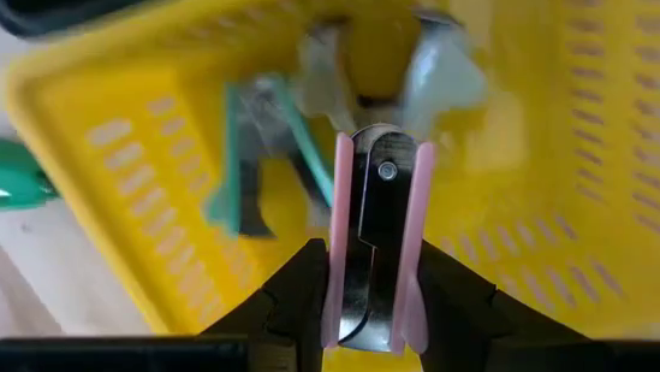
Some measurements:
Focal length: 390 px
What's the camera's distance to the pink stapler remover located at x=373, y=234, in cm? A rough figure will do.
roughly 8 cm
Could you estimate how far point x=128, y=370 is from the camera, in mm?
roughly 35 mm
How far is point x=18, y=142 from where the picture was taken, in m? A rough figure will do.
roughly 0.15 m
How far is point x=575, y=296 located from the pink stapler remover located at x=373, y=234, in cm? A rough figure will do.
roughly 9 cm
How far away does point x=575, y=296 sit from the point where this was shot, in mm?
roughly 124 mm
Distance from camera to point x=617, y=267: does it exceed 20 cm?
no
